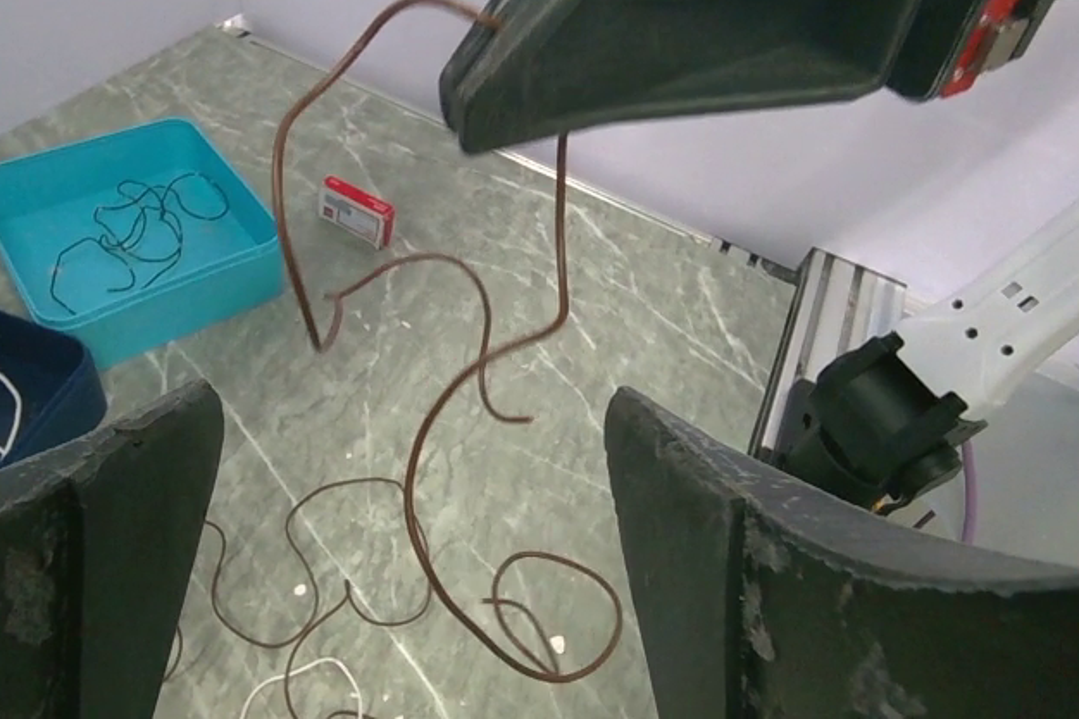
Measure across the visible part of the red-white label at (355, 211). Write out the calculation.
Real size ≈ 7.2 cm
Edge pixels: (321, 195), (392, 230)
Apparent size = sqrt((392 - 321)^2 + (230 - 195)^2) = 79 px
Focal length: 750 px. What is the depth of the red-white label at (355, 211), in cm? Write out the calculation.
Distance = focal length * real size / apparent size = 750 * 7.2 / 79 = 68.4 cm
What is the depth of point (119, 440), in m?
0.106
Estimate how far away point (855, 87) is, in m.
0.136
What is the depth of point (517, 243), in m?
0.685
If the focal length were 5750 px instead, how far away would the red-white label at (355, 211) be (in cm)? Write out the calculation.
Distance = focal length * real size / apparent size = 5750 * 7.2 / 79 = 524.1 cm
